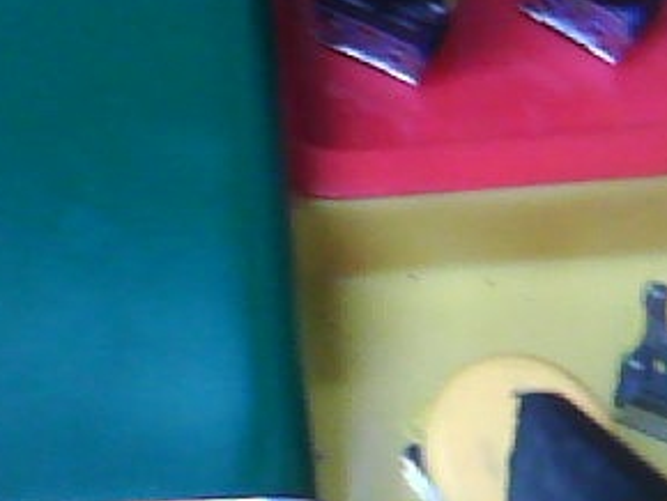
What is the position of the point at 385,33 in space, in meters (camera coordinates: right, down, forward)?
(0.015, -0.061, 0.318)

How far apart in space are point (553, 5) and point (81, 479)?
191 millimetres

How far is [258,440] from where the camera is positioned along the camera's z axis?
24.3 centimetres

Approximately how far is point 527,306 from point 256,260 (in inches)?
3.82

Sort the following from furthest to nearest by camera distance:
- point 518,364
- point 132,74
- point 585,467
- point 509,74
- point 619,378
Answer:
point 509,74
point 619,378
point 132,74
point 518,364
point 585,467

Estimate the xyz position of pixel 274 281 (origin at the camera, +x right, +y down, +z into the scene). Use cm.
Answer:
(-1.3, 0.7, 25.4)

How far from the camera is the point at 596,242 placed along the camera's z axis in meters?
0.319

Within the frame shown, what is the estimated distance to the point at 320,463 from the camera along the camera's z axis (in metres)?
0.309

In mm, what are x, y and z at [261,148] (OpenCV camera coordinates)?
(-17, -24, 263)

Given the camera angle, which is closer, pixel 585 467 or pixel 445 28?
pixel 585 467

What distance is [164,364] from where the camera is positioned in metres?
0.248

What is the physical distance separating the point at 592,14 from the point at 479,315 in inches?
3.58

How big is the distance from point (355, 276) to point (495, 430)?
95 millimetres

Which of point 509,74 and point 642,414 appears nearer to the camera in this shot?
point 642,414

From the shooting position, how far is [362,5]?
31.0cm

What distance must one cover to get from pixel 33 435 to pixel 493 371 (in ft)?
0.325

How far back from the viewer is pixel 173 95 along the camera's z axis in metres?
0.266

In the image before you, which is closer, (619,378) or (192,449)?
(192,449)

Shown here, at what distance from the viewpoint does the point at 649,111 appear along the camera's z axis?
0.336 meters

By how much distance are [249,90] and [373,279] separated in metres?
0.079

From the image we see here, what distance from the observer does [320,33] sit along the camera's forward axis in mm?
335

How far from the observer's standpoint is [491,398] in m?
0.238

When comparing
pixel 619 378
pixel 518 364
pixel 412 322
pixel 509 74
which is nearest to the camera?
pixel 518 364
